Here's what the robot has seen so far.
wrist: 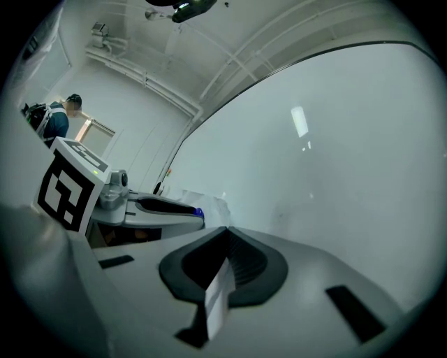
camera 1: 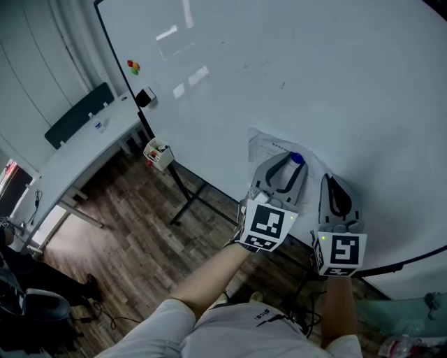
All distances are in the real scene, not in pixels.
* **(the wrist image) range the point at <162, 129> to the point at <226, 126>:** 199 centimetres
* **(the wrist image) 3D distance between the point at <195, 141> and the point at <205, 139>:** 12 centimetres
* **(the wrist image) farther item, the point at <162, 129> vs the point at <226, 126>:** the point at <162, 129>
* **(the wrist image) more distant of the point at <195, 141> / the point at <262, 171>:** the point at <195, 141>
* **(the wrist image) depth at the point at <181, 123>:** 190 centimetres
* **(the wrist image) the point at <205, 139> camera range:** 33 centimetres
